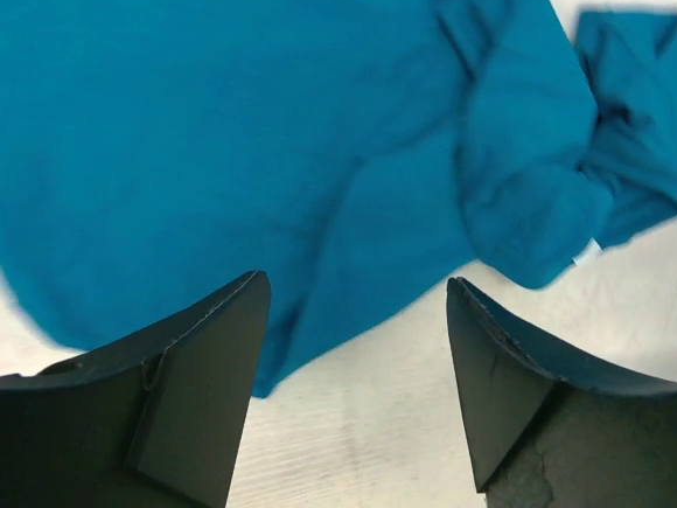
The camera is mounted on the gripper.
Input: How big is the gap between the gripper tips and the cloth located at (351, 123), in inches? Roughly is fine.
Output: 7 inches from the fingertips.
